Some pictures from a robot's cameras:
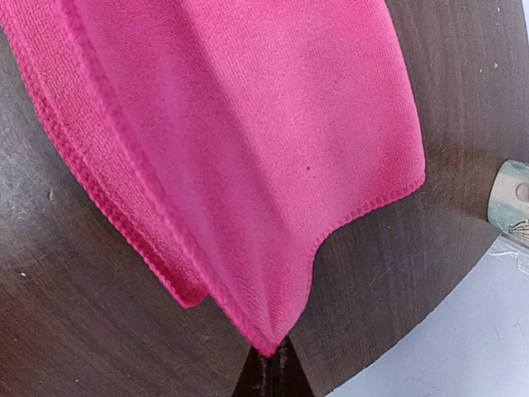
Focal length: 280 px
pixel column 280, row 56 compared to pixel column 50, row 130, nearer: pixel column 50, row 130
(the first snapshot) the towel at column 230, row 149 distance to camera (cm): 10
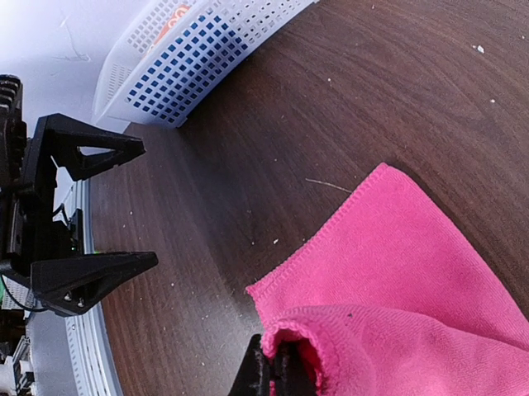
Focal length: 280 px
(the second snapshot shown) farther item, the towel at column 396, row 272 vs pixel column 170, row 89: pixel column 170, row 89
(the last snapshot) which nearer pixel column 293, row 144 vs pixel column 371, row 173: pixel column 371, row 173
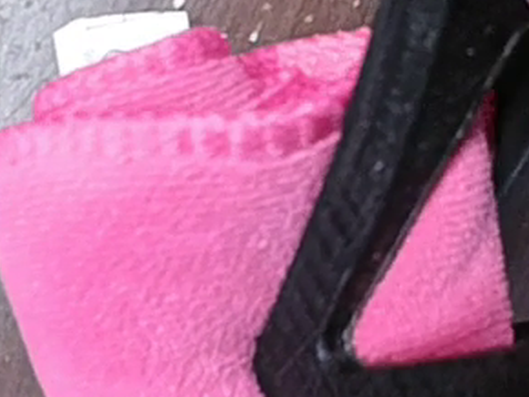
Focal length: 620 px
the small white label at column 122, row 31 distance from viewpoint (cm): 12
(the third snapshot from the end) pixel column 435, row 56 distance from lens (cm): 13
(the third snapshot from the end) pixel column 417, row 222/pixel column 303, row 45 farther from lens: pixel column 417, row 222
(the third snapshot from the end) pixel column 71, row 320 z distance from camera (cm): 10
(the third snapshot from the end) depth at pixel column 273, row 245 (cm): 11
